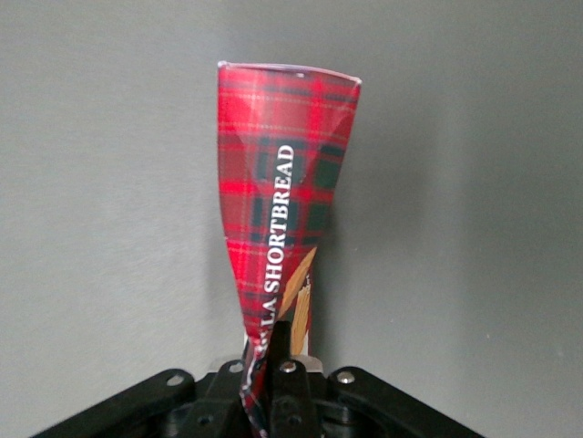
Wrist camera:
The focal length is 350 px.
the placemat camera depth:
Placemat not visible
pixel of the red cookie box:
<284, 210>
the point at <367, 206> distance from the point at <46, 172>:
19.4 cm
